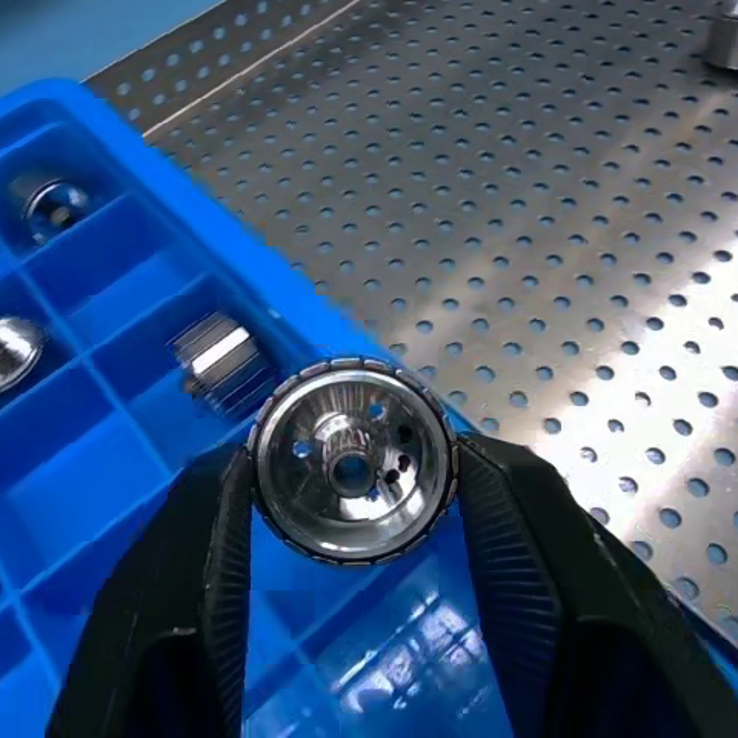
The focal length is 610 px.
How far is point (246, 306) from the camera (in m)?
0.189
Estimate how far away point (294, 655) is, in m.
0.156
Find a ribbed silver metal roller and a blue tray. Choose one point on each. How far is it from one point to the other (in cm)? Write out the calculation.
Ribbed silver metal roller: pixel (349, 438), depth ≈ 10.7 cm
Blue tray: pixel (56, 472), depth ≈ 21.4 cm
Difference in the image plane ≈ 9.6 cm
Depth difference = 21.4 − 10.7 = 10.7 cm
Total distance = √(difference in the image plane² + depth difference²) = √(9.6² + 10.7²) = 14.4 cm
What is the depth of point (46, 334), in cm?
22.4
